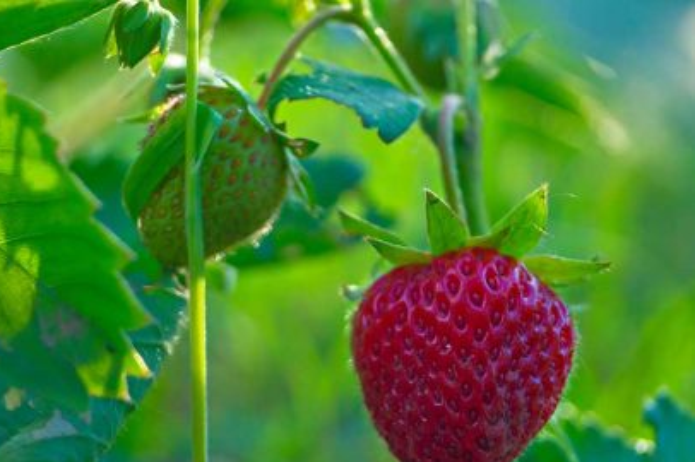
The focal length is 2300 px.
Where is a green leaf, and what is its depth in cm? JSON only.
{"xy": [353, 96], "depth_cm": 31.0}
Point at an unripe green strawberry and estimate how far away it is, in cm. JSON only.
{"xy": [223, 183], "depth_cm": 30.5}
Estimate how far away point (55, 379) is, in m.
0.283
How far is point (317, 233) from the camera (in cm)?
39.8
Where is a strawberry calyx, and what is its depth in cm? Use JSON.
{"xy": [500, 240], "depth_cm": 31.0}
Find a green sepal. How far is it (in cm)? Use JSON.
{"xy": [166, 154], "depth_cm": 29.2}
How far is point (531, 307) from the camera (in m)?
0.305
